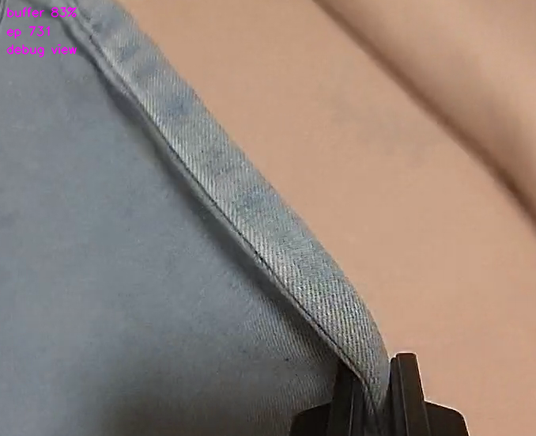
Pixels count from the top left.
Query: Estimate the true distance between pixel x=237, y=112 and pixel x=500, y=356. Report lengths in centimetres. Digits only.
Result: 20.7
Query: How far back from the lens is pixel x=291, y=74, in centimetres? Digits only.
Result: 31.6
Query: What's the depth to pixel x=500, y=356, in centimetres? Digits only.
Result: 24.2
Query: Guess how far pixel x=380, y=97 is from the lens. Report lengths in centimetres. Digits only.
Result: 32.4
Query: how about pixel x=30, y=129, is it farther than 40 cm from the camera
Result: no
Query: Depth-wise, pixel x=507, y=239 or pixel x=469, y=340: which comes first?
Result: pixel x=469, y=340
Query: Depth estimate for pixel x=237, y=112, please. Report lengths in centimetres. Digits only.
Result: 28.9
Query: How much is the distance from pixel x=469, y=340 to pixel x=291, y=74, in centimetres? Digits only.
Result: 20.1
